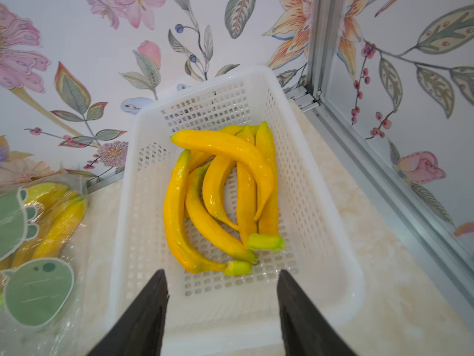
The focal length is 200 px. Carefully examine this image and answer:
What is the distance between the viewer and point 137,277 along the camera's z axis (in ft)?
0.82

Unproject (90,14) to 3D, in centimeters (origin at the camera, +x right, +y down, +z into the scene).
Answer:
(-19.6, -20.2, 24.4)

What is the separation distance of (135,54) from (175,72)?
67 millimetres

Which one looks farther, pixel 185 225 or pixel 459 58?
pixel 185 225

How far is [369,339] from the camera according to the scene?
0.809 ft

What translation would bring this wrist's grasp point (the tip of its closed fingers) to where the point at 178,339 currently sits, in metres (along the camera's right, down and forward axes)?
(-0.052, 0.099, 0.099)

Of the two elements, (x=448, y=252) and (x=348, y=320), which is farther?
(x=448, y=252)

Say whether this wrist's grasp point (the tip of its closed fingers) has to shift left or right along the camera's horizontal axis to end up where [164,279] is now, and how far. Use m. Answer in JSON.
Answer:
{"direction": "left", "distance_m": 0.029}

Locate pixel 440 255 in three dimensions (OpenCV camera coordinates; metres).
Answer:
(0.273, 0.097, 0.289)

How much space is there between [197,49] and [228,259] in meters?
0.32

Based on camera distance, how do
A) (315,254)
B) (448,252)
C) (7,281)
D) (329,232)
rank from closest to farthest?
(329,232), (315,254), (448,252), (7,281)

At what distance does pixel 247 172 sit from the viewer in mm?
321

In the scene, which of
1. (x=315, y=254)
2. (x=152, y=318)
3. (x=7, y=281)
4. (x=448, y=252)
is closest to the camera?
(x=152, y=318)

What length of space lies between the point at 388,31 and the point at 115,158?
530 mm

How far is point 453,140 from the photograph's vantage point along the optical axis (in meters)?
0.26

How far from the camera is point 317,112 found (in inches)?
16.93

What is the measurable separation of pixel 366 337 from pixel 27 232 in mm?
549

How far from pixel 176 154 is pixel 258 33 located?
0.26m

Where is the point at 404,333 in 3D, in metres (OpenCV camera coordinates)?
(0.187, 0.163, 0.243)

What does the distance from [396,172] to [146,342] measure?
42.4 cm

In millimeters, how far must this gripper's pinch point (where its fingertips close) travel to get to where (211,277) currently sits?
231

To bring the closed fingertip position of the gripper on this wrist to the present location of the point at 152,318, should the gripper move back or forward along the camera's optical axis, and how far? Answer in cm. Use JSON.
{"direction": "back", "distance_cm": 2.0}

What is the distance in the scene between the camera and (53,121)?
327 millimetres

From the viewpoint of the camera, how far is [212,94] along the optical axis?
14.03 inches

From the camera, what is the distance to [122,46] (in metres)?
0.28

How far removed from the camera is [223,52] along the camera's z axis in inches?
13.60

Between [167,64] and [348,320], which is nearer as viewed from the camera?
[348,320]
